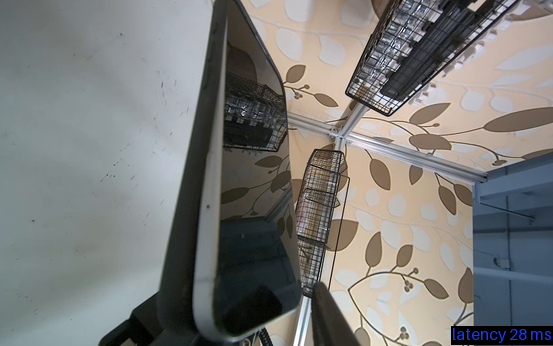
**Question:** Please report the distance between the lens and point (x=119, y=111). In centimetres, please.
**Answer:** Looks like 28.9 cm.

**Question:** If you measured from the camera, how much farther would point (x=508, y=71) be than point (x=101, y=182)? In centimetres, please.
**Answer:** Roughly 12.7 cm farther from the camera.

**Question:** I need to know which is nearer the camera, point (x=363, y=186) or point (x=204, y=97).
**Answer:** Looks like point (x=204, y=97).

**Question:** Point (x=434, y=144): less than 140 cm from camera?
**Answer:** Yep.

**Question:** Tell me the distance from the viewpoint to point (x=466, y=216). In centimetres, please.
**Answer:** 72.3 cm or so.

